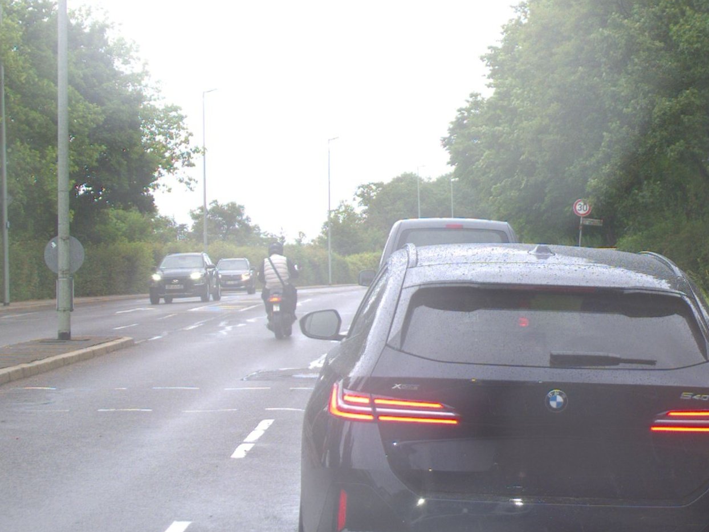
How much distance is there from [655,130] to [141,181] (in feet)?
140

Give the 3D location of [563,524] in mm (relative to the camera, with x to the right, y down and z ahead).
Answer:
(718, 885, 6698)

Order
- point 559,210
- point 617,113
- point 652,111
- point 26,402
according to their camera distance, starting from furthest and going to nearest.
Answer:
point 559,210 > point 617,113 > point 652,111 > point 26,402

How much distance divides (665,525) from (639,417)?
377 mm

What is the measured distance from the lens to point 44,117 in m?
66.5

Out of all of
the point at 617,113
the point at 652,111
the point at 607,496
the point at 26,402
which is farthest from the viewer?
the point at 617,113

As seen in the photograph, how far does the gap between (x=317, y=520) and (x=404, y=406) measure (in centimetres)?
49

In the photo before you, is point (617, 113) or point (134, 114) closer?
point (617, 113)

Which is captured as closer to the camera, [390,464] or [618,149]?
[390,464]

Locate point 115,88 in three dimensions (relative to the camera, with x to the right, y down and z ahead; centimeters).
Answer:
(-969, -716, 7962)

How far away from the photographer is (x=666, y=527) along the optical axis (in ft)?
22.0

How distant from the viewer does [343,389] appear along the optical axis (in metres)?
6.75

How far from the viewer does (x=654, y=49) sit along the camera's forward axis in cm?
3912

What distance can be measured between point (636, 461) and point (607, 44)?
39.7m

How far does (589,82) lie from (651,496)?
124ft

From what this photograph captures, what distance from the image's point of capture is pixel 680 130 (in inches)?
1529

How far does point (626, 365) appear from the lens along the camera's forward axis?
6792mm

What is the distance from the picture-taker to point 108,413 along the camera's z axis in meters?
17.0

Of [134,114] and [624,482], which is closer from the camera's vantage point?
[624,482]

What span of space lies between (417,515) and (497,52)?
230 feet

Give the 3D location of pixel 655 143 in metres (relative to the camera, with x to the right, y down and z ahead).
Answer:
(6.44, -2.60, 41.62)

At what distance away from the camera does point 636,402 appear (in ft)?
21.8

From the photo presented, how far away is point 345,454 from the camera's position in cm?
677
